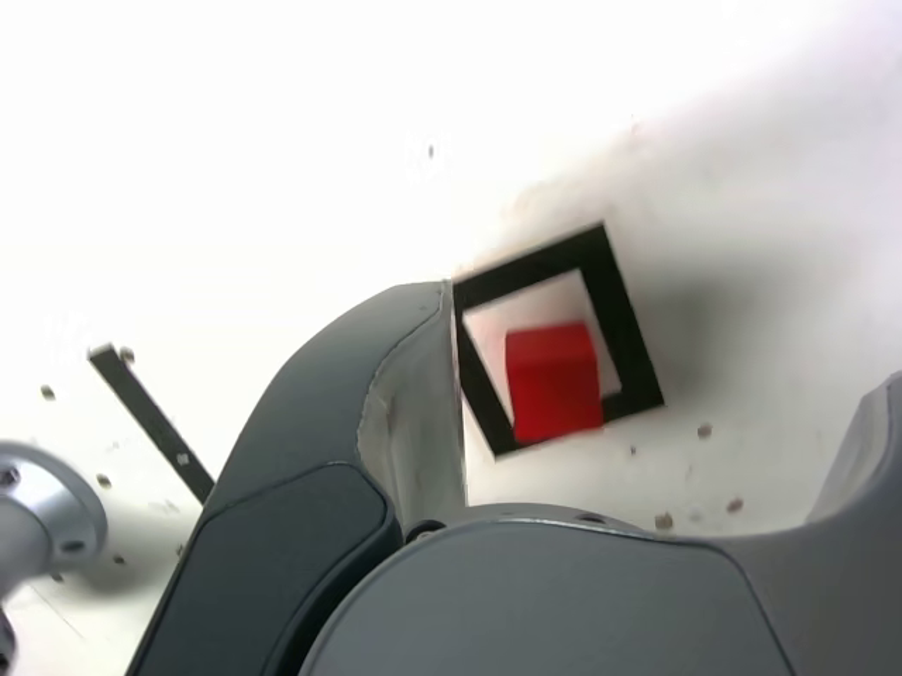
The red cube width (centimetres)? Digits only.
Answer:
3.9
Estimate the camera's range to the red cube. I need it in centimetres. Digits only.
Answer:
24.4
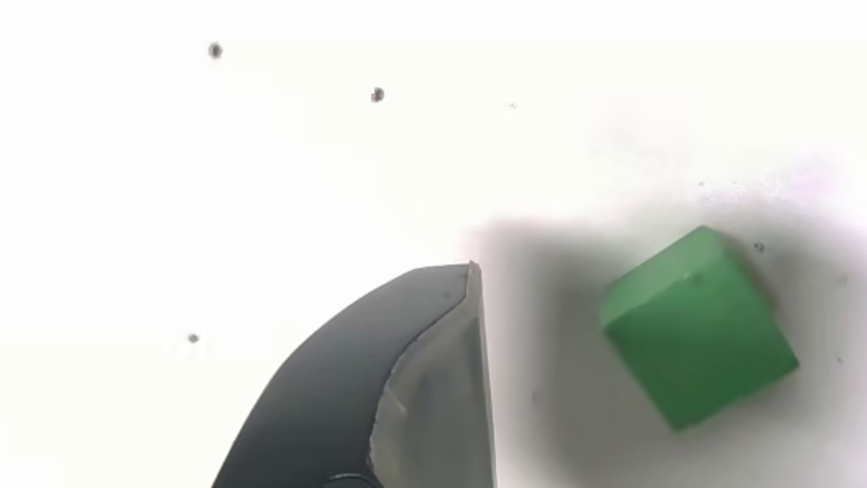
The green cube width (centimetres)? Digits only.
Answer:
4.0
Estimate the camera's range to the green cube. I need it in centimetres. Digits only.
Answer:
17.9
